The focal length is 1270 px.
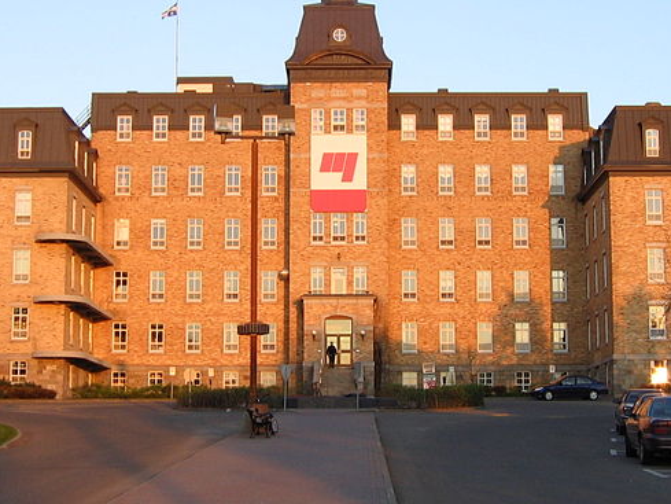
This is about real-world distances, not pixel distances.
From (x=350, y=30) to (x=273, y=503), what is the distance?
5741 cm

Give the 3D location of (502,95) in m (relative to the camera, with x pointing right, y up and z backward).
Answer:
(10.23, 9.56, -77.42)

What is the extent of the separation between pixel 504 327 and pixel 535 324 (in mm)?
1888

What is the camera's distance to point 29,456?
28.6 m

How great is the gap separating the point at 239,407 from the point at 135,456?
24.8m

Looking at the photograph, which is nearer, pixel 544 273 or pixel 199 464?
pixel 199 464

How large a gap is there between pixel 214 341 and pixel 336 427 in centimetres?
3745

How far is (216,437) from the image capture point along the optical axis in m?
33.9

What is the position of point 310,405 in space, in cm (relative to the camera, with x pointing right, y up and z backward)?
(-113, -700, -5791)

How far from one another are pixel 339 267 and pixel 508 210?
11384mm

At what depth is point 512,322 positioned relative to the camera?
74786 mm

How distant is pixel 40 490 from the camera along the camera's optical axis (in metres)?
20.9

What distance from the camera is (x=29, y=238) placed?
68.4 meters

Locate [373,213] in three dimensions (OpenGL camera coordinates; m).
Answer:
(2.18, 2.18, -71.86)

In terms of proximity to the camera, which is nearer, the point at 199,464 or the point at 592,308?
the point at 199,464

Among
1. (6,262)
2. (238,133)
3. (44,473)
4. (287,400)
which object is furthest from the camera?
(6,262)

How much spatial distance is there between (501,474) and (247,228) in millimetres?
52802

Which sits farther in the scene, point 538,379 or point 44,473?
point 538,379

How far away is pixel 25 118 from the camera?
7051 cm

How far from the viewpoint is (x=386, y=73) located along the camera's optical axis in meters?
72.5

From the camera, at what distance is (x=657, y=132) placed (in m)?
69.6

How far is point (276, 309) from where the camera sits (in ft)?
238

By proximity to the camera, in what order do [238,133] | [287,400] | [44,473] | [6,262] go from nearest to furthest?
[44,473]
[238,133]
[287,400]
[6,262]
